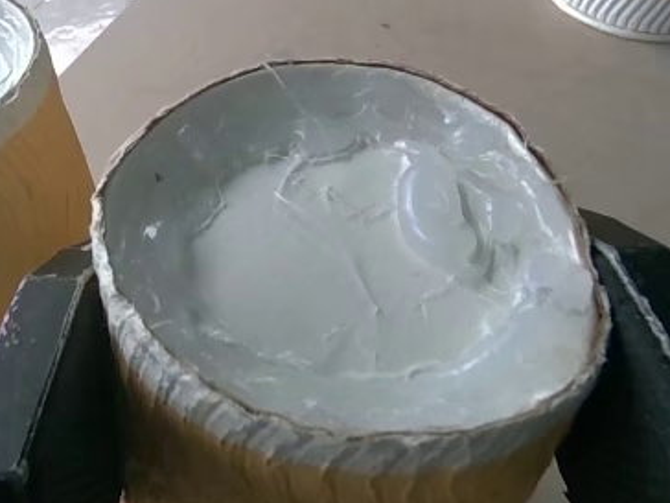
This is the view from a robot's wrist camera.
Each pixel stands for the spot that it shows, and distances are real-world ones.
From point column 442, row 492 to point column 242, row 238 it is 32 mm.
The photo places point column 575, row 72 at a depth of 257 mm.
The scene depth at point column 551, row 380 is 69 mm.
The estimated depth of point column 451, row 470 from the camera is 66 mm.
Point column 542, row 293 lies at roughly 75 mm from the camera.
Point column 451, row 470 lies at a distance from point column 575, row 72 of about 220 mm.
